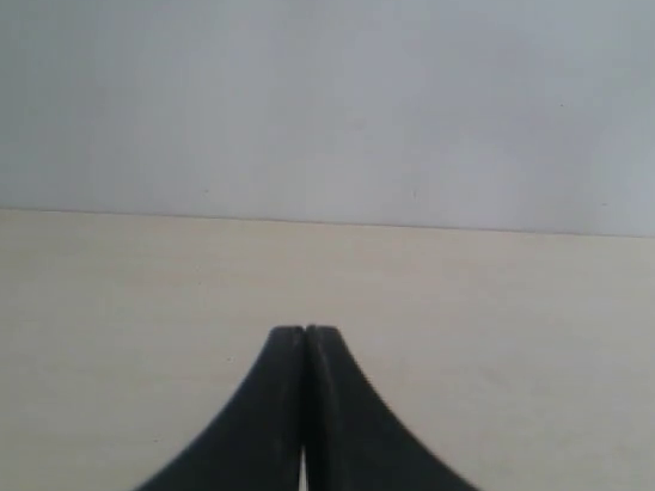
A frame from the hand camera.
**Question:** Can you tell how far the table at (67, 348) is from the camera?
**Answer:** around 473 millimeters

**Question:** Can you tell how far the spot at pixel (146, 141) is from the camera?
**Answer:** around 664 millimeters

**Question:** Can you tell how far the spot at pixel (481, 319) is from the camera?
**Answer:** around 573 millimeters

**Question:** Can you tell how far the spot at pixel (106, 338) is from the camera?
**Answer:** around 489 millimeters

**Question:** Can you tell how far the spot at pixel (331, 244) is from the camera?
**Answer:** around 686 millimeters

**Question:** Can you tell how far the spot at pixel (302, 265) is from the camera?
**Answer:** around 633 millimeters

